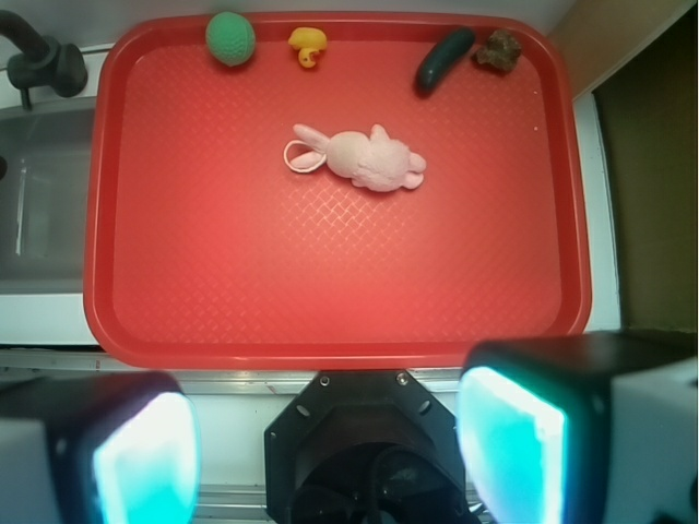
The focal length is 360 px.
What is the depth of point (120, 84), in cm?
30.5
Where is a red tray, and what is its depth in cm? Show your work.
Position in the image: (329, 352)
Edges: (90, 191), (580, 191)
Apparent size = 580 - 90 = 490 px
Real size: about 41.2 cm
Distance from the camera = focal length * real size / apparent size = 360 * 41.2 / 490 = 30.3 cm
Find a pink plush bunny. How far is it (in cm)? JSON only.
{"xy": [360, 158], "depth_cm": 27.2}
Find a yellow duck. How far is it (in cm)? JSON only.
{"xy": [308, 45], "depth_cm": 30.2}
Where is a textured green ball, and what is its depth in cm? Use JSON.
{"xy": [230, 37], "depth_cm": 28.7}
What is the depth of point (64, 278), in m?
0.295
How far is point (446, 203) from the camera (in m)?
0.304
